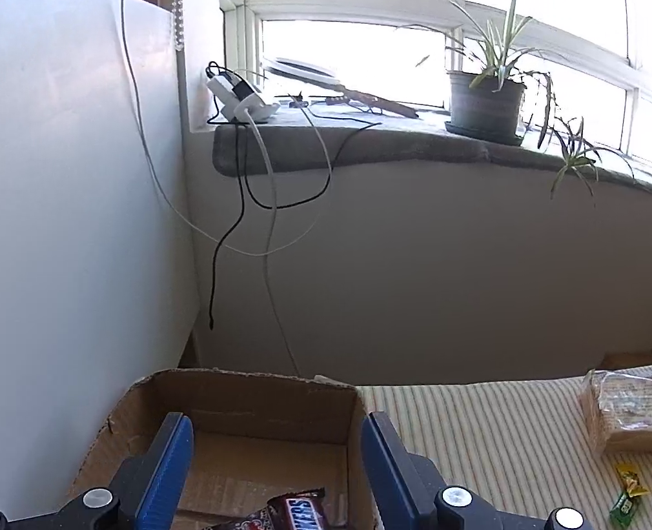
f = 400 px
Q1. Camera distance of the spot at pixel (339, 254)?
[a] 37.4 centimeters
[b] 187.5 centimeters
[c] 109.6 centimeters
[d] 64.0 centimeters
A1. [d] 64.0 centimeters

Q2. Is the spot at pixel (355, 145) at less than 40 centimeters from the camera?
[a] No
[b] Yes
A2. [a] No

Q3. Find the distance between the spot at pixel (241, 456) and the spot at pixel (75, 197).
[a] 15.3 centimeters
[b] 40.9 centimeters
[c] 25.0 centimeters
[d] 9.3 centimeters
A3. [c] 25.0 centimeters

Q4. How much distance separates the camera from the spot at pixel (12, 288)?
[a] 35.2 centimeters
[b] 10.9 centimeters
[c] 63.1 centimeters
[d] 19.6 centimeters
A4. [d] 19.6 centimeters

